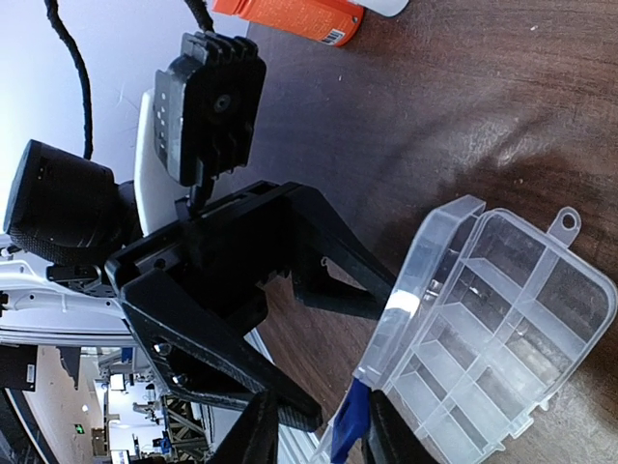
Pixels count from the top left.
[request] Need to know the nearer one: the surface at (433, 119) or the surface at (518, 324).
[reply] surface at (518, 324)
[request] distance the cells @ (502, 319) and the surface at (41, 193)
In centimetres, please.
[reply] 23.0
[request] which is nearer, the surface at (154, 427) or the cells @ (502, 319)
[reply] cells @ (502, 319)
